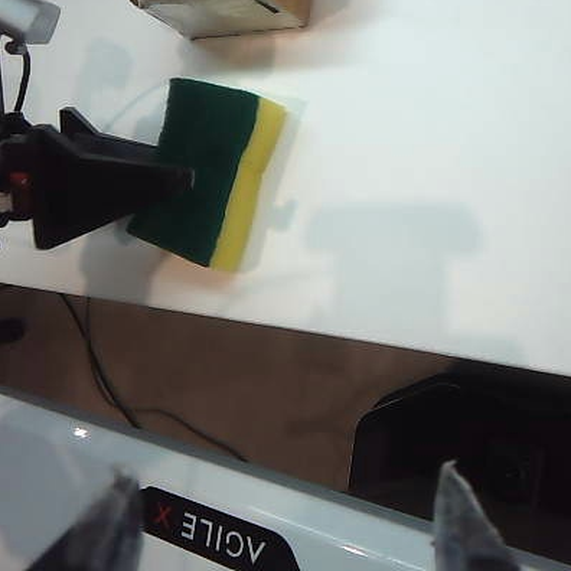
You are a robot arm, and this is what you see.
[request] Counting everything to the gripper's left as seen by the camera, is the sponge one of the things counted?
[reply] Yes.
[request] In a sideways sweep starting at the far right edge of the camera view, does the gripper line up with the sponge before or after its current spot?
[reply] After.
